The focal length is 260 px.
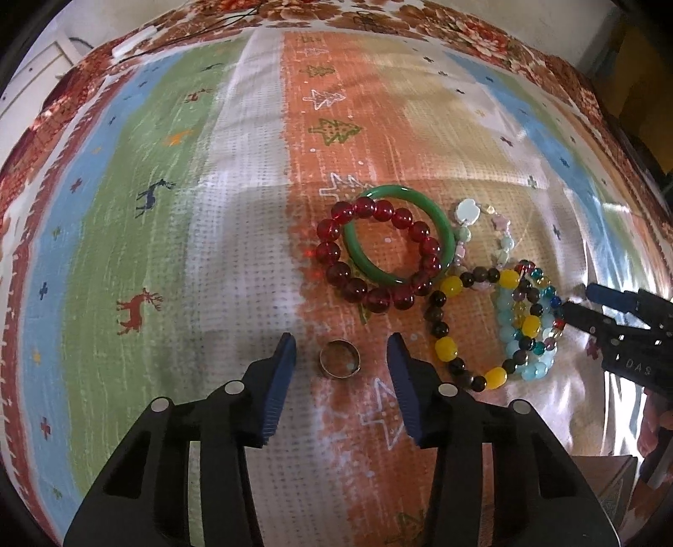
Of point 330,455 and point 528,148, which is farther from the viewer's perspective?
point 528,148

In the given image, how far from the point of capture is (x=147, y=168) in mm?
154

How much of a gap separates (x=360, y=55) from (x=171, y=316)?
382 millimetres

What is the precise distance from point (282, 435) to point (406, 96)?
31.5 centimetres

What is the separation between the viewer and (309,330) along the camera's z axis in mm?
126

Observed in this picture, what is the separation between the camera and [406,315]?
0.453ft

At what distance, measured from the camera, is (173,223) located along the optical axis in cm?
13.8

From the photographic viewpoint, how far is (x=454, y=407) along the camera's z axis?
67mm

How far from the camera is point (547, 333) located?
138 mm

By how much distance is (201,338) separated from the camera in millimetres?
116

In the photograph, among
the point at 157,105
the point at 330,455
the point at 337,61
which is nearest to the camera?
the point at 330,455

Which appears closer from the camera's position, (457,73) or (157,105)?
(157,105)

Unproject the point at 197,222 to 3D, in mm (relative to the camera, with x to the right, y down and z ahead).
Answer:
(-90, -34, 141)

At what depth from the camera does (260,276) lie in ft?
0.438

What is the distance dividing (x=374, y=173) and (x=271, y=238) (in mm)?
88

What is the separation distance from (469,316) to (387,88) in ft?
0.817

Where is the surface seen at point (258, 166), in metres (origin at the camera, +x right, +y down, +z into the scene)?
(-0.058, -0.079, 0.165)

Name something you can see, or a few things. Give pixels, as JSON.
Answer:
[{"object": "plain ring", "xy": [339, 358]}]
